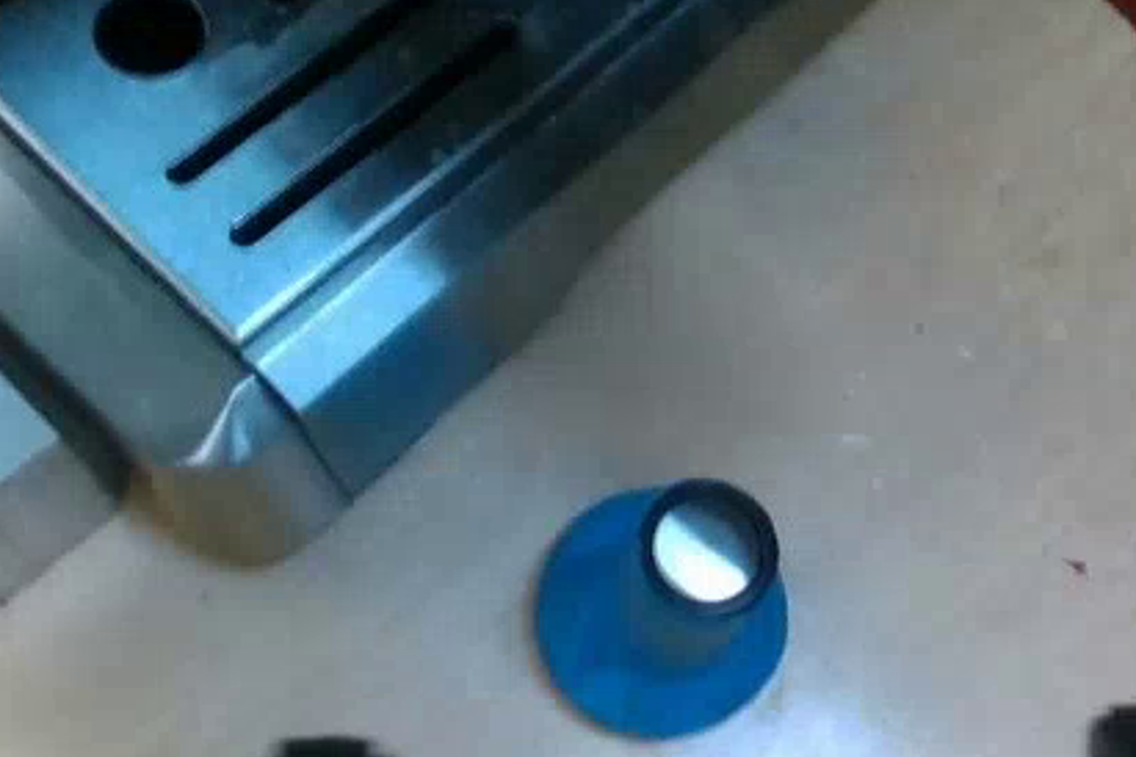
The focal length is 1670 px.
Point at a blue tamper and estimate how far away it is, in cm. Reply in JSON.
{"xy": [667, 609], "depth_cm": 27.7}
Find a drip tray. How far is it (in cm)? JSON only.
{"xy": [357, 75], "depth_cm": 30.3}
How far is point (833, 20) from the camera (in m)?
0.355
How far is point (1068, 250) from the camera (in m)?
0.379
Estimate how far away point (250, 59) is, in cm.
30.1
